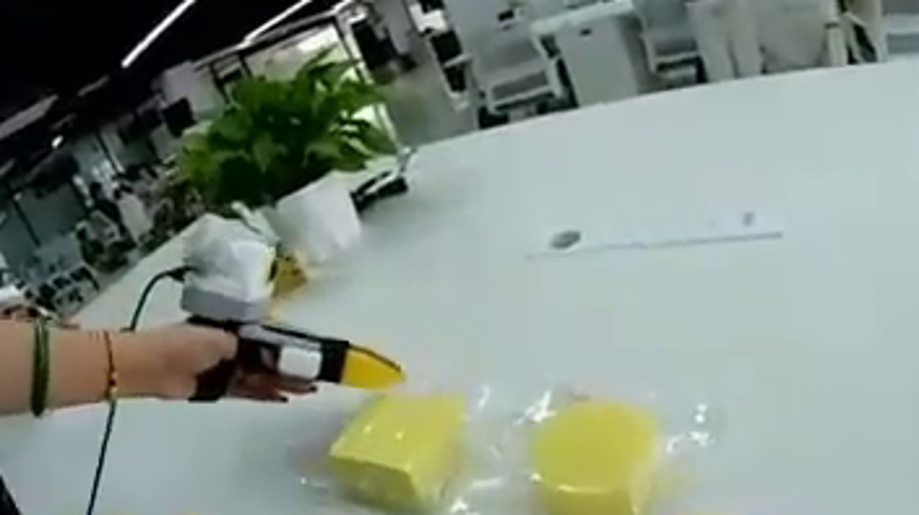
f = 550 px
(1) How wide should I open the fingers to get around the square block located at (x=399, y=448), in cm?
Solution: I'd say 10.3 cm.
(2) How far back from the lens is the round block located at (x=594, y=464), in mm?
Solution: 295 mm from the camera.
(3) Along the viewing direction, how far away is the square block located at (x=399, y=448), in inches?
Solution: The depth is 14.7 in.
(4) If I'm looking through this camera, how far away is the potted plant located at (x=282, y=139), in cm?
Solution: Looks like 81.5 cm.
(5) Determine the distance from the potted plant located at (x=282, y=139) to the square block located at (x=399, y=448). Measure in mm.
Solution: Somewhere around 602 mm.
